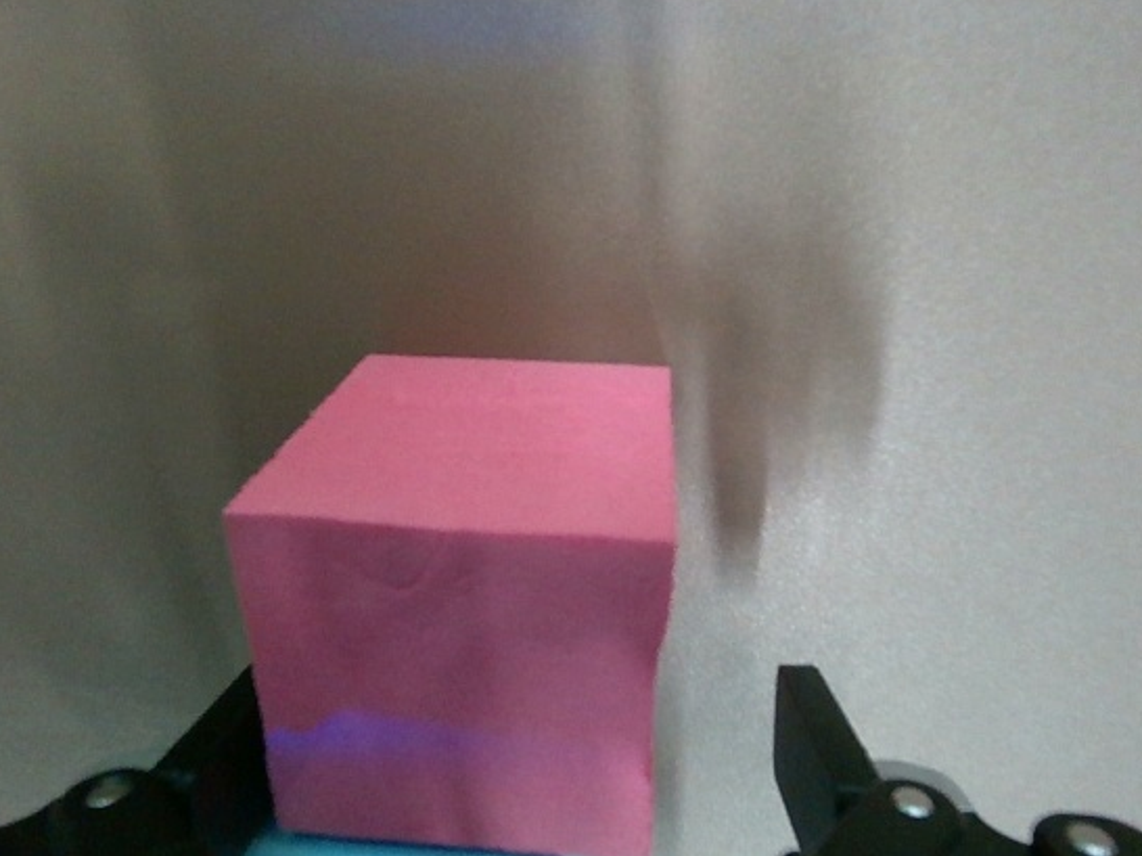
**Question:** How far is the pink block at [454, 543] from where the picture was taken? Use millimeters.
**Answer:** Roughly 103 mm.

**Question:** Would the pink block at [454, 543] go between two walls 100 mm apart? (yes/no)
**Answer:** yes

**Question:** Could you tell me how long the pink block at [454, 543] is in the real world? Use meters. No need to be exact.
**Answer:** I'd put the pink block at [454, 543] at 0.08 m.

